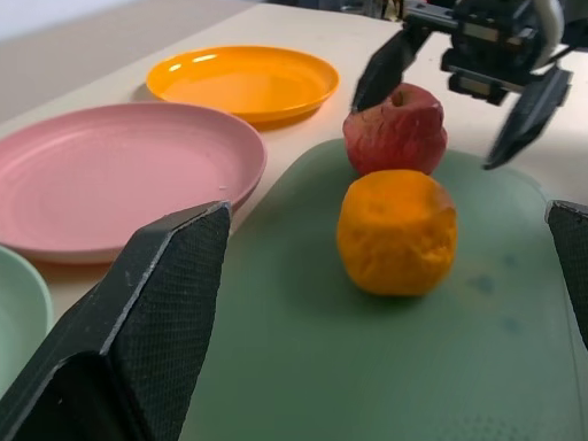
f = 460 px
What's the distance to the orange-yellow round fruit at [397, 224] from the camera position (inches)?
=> 8.7 inches
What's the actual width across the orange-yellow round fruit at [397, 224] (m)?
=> 0.062 metres
